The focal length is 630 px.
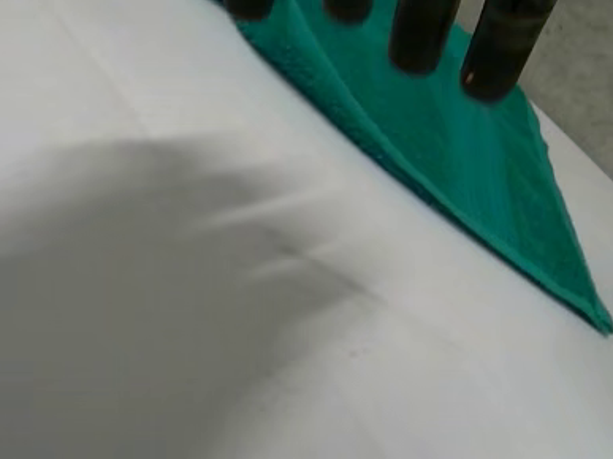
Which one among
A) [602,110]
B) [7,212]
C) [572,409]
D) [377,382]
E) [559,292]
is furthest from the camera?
[602,110]

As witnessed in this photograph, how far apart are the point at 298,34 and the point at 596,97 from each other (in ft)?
1.381

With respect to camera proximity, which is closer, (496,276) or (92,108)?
(92,108)

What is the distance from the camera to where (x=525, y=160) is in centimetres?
46.5

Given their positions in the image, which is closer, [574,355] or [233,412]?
[233,412]

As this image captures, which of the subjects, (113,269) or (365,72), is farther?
(365,72)

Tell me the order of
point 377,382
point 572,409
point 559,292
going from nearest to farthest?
point 377,382 < point 572,409 < point 559,292

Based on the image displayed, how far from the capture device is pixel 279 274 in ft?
0.689

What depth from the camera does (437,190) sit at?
331 mm

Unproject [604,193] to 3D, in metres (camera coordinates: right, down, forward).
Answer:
(0.258, -0.031, 0.579)

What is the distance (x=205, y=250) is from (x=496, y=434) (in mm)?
122

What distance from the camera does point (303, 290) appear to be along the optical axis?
212 millimetres

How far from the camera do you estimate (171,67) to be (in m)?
0.256

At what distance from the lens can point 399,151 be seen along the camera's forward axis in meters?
0.337

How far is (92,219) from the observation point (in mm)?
173

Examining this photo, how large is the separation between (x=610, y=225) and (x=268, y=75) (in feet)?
1.104

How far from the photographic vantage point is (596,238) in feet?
1.521

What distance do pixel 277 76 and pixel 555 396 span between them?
19.1cm

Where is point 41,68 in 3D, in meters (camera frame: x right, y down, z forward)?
(-0.090, -0.055, 0.203)

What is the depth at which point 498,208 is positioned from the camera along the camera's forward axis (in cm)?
37.5

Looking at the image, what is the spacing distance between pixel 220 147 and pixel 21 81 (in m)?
0.077

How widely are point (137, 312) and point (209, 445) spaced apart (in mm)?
39

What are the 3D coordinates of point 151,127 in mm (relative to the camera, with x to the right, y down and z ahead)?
(-56, -37, 220)
